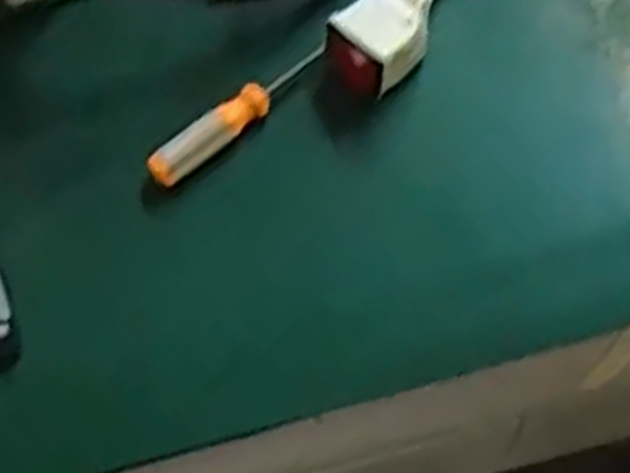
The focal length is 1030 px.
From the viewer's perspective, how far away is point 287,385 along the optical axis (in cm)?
39.6

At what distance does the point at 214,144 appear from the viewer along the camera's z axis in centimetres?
42.4

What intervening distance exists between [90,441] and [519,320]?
0.169 meters

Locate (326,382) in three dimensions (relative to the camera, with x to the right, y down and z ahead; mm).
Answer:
(5, 56, 396)

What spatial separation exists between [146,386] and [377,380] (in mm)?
87

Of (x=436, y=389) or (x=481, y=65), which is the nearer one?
(x=436, y=389)

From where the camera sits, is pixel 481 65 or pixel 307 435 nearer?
pixel 307 435

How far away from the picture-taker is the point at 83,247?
1.378ft

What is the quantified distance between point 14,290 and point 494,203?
19.4cm

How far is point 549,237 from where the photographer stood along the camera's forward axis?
41.7 centimetres

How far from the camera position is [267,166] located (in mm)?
432

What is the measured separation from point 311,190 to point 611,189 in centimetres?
12.4

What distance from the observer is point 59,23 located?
0.465 meters

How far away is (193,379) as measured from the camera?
15.69 inches

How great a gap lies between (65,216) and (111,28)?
0.091 metres

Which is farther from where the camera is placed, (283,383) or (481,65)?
(481,65)

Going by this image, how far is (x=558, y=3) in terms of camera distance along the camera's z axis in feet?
1.470

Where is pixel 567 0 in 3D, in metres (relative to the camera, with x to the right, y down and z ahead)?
(0.112, -0.104, 0.449)

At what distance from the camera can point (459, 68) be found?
0.443m

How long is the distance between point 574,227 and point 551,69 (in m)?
0.072

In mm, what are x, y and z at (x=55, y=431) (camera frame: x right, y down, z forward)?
(-95, 72, 392)
